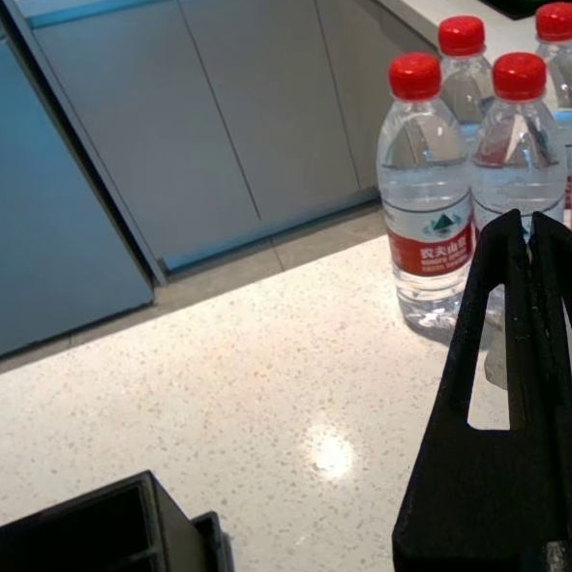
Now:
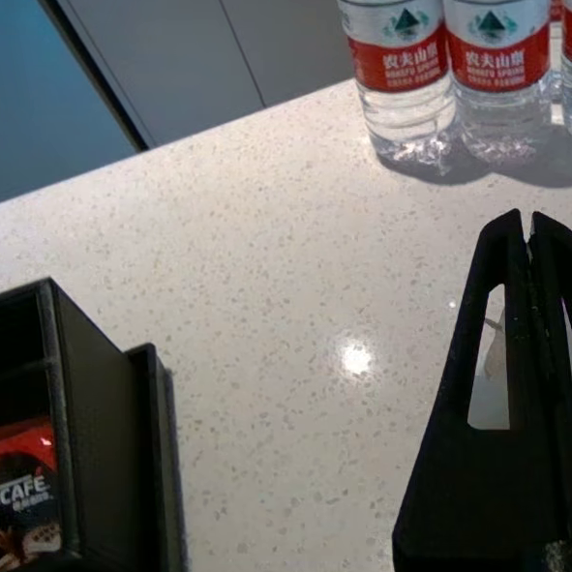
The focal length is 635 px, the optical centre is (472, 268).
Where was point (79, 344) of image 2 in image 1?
[170, 527]
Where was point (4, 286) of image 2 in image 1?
[61, 445]
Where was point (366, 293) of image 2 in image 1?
[404, 458]
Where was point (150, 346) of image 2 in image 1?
[213, 515]
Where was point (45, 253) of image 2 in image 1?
[99, 409]
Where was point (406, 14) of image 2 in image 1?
[443, 217]
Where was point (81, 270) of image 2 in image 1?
[135, 429]
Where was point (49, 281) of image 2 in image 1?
[148, 476]
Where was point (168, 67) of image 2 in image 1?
[166, 170]
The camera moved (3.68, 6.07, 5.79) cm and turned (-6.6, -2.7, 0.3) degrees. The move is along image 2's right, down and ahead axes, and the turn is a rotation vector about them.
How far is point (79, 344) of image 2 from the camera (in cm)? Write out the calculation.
In image 1: (170, 527)
Lens distortion: small
With the camera's turn undone = (170, 527) rotated by (6.6, 2.7, -0.3) degrees = (218, 442)
Parallax in x = 218 - 79 = 139 px
Pixels from centre = 218 - 472 = -254 px
Depth = (focal length * move right - pixels from centre * move ahead) / parallax = (635 * 3.68 - (-254) * 5.79) / 139 = (2336.8 - (-1470.66)) / 139 = 3807.46 / 139 = 27.4 cm
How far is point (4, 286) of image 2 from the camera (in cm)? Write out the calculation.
In image 1: (61, 445)
Lens distortion: small
With the camera's turn undone = (61, 445) rotated by (6.6, 2.7, -0.3) degrees = (112, 366)
Parallax in x = 112 - 4 = 108 px
Pixels from centre = 112 - 472 = -360 px
Depth = (focal length * move right - pixels from centre * move ahead) / parallax = (635 * 3.68 - (-360) * 5.79) / 108 = (2336.8 - (-2084.4)) / 108 = 4421.2 / 108 = 40.9 cm
